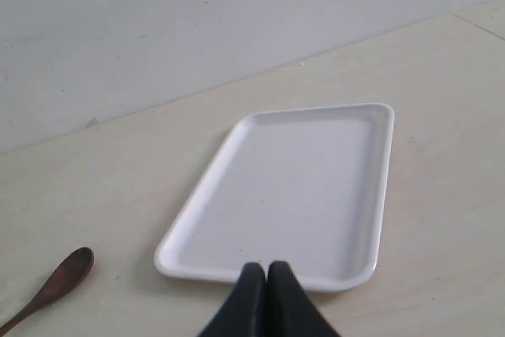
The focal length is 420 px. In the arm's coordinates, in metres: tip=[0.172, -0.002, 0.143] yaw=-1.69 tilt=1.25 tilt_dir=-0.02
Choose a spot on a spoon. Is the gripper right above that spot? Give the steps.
Spoon: pixel (76, 266)
Where the gripper would land: below the image
Error right in the image ≈ -0.229 m
Error up in the image ≈ 0.179 m
Image right, in the arm's axes = (cos(yaw), sin(yaw)) = (cos(-1.69), sin(-1.69)) = (-0.119, -0.993)
Image up, in the arm's axes = (-sin(yaw), cos(yaw)) = (0.993, -0.119)
Move = error right × image right + error up × image up = -0.229 × (-0.119, -0.993) + 0.179 × (0.993, -0.119) = (0.205, 0.206) m
Target = tip + move = (0.172, -0.002) + (0.205, 0.206) = (0.377, 0.204) m
Length of the move = √(0.205² + 0.206²) = 0.291 m
Lined up (within 0.02 m)? 0.291 ≥ 0.02, so no
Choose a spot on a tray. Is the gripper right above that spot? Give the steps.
Tray: pixel (291, 189)
Where the gripper would land: below the image
Error right in the image ≈ -0.023 m
Error up in the image ≈ 0.241 m
Image right, in the arm's axes = (cos(yaw), sin(yaw)) = (cos(-1.69), sin(-1.69)) = (-0.119, -0.993)
Image up, in the arm's axes = (-sin(yaw), cos(yaw)) = (0.993, -0.119)
Move = error right × image right + error up × image up = -0.023 × (-0.119, -0.993) + 0.241 × (0.993, -0.119) = (0.242, -0.006) m
Target = tip + move = (0.172, -0.002) + (0.242, -0.006) = (0.414, -0.008) m
Length of the move = √(0.242² + (-0.006)²) = 0.242 m
Lined up (within 0.02 m)? 0.242 ≥ 0.02, so no
